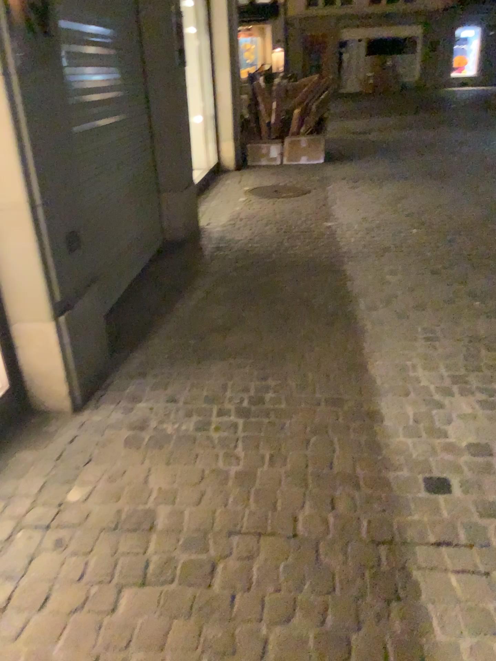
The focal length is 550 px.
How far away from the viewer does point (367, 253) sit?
434 cm

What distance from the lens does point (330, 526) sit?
69.6 inches

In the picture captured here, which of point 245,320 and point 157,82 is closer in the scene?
point 245,320

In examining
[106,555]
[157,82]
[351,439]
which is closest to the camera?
[106,555]

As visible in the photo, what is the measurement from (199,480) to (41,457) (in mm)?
631

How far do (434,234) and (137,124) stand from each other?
103 inches

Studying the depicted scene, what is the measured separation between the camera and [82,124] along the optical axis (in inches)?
117

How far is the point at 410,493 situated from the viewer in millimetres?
1902

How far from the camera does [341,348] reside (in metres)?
2.89

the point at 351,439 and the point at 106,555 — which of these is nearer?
the point at 106,555

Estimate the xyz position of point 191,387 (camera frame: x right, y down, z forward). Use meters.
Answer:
(-0.26, 0.30, 2.56)

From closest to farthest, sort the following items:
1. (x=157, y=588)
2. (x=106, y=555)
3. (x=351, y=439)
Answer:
(x=157, y=588), (x=106, y=555), (x=351, y=439)

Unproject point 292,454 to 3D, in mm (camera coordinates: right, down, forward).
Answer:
(173, 504, 2105)

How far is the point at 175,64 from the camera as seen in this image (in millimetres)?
4215

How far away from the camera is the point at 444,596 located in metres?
1.53

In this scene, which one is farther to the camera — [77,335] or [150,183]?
[150,183]

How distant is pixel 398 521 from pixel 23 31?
2.10m

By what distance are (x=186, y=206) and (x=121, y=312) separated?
1.63 m

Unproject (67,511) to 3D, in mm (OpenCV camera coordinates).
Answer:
(-606, 635, 1848)

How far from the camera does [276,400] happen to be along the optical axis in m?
2.45

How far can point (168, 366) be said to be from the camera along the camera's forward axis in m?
2.74

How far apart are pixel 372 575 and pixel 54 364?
4.73 feet

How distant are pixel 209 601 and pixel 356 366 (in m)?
1.47
